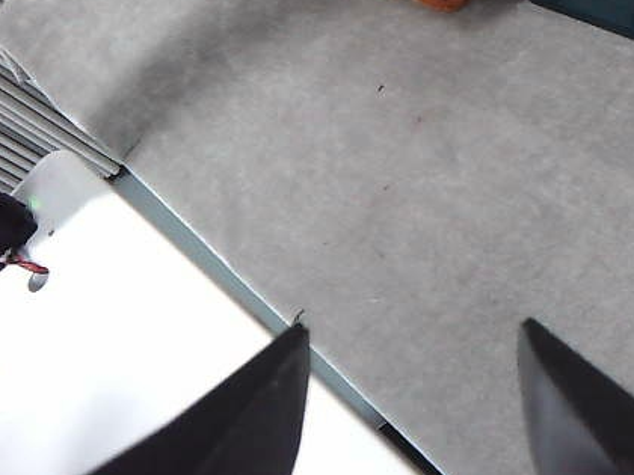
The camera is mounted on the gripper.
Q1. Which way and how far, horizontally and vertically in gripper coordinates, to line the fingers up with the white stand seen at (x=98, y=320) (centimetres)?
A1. 20.9 cm to the left, then 18.1 cm down

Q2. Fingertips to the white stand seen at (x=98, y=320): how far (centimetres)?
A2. roughly 40.0 cm

